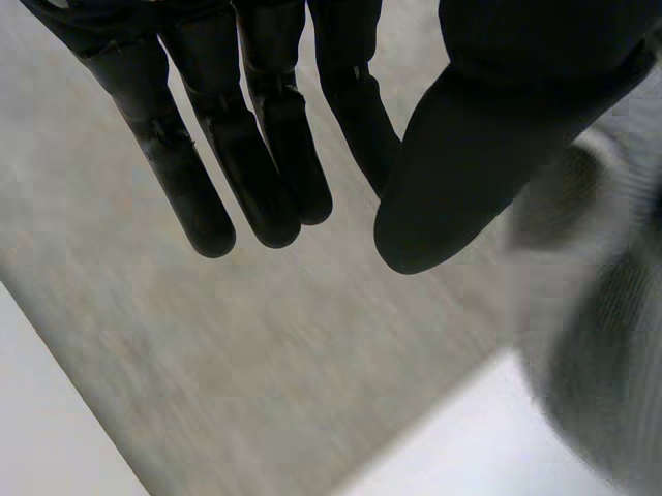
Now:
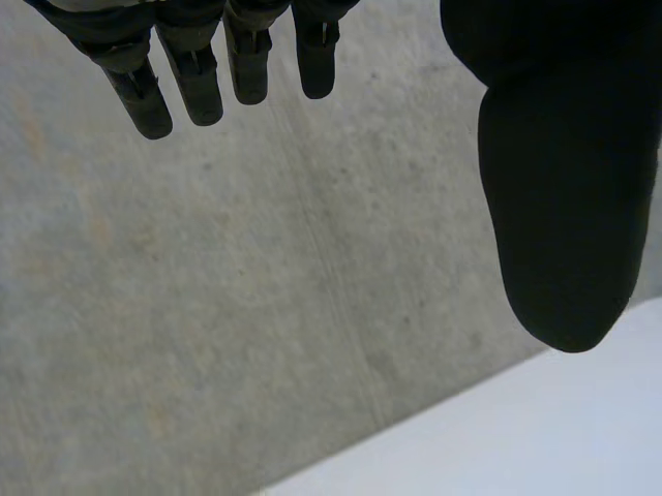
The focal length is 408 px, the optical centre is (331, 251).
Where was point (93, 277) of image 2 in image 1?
[207, 299]
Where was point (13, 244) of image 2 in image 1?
[140, 291]
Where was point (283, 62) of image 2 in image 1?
[297, 66]
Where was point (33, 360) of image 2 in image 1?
[185, 377]
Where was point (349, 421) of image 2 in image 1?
[457, 358]
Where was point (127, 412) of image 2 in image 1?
[270, 400]
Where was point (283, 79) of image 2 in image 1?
[302, 81]
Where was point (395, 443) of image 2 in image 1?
[505, 365]
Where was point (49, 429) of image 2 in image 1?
[215, 428]
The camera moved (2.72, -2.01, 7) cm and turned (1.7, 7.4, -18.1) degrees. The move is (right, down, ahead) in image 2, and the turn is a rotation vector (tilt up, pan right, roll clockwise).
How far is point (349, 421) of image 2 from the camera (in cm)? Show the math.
Match in image 1: (457, 358)
Lens distortion: small
With the camera's turn undone = (457, 358) rotated by (-1.7, -7.4, 18.1) degrees = (363, 393)
Shift in y = 393 − 421 = -28 px
Pixels from centre = 393 − 251 = 142 px
Depth = (focal length × move down − pixels from centre × move ahead) ÷ shift = (408 × (-2.01) − 142 × 7) ÷ (-28) = (-820.08 − 994) ÷ (-28) = -1814.08 ÷ (-28) = 64.8 cm
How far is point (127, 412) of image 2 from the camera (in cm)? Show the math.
Match in image 1: (270, 400)
Lens distortion: small
With the camera's turn undone = (270, 400) rotated by (-1.7, -7.4, 18.1) degrees = (167, 383)
Shift in x = 167 − 127 = 40 px
Pixels from centre = 167 − 331 = -164 px
Depth = (focal length × move right − pixels from centre × move ahead) ÷ shift = (408 × 2.72 − (-164) × 7) ÷ 40 = (1109.76 − (-1148)) ÷ 40 = 2257.76 ÷ 40 = 56.4 cm
